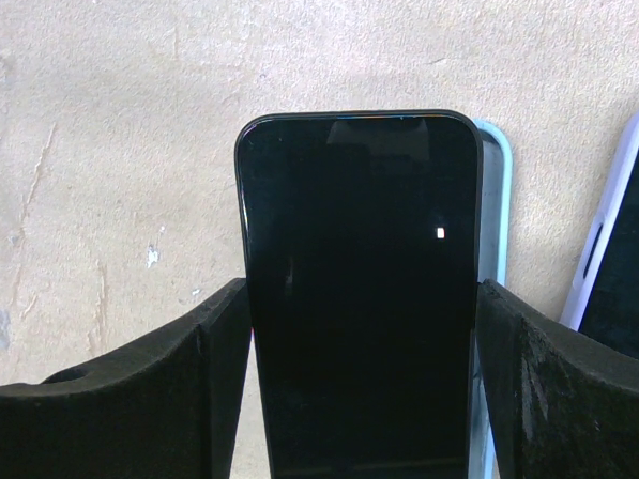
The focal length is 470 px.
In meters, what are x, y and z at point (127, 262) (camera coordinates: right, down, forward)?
(-0.077, 0.009, 0.198)

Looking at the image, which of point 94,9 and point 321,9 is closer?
point 321,9

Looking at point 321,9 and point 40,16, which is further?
point 40,16

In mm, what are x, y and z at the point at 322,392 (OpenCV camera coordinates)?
(1, 52, 157)

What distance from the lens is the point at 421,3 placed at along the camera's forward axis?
155 millimetres

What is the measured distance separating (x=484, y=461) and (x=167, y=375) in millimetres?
135

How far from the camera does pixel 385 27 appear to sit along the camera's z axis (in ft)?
0.52

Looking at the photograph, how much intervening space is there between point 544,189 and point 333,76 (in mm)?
84

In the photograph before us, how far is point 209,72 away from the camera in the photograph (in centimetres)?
17.7

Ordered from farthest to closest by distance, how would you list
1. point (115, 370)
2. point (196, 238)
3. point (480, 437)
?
1. point (196, 238)
2. point (480, 437)
3. point (115, 370)

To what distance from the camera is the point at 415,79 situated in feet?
0.52

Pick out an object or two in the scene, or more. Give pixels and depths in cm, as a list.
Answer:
- counter [122,85]: 18.6 cm
- light-blue phone case [493,190]: 15.1 cm
- black phone [358,213]: 14.2 cm

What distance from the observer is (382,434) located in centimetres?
15.8

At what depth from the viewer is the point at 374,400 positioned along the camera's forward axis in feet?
0.51

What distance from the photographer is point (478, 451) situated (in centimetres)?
16.8

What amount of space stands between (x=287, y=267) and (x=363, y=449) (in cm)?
7.0

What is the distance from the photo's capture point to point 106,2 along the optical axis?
183 mm

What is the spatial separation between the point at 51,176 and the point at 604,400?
0.21 meters
